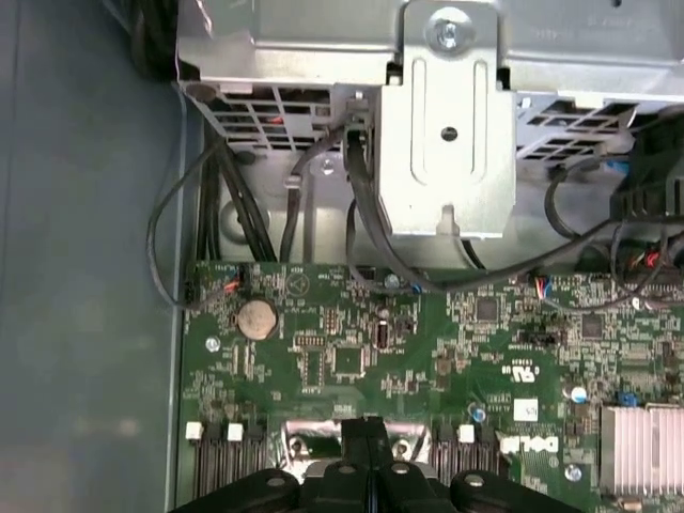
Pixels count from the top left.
Between the round battery near (258, 316) and the silver bracket near (449, 140), the distance is 129 mm.
Seen from the camera, the silver bracket near (449, 140) lies at a depth of 149 mm.
The Euclidean distance from the spot at (325, 252) to the spot at (218, 294) measures 64 mm.
The camera is separated from the spot at (457, 351) by 227 mm.
The round battery near (258, 316) lies at roughly 220 mm from the camera.
Measured from the camera, the spot at (173, 48) is 164 mm away.
From the look of it, the spot at (107, 253) is 154 mm from the camera.
The range from the camera to the spot at (441, 435) is 210 mm.
